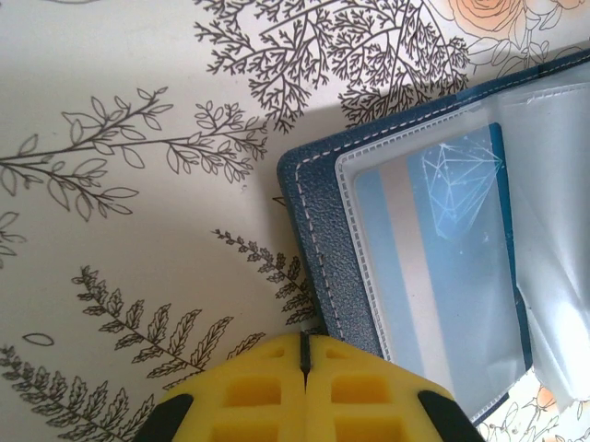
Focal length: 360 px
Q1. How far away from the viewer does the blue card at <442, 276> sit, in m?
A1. 0.100 m or so.

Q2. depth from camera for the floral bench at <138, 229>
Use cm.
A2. 7.6 cm.

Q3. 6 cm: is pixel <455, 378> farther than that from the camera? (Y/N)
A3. Y

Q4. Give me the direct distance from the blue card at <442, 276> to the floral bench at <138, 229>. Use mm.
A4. Estimated: 79 mm.

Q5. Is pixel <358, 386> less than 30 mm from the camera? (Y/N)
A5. N

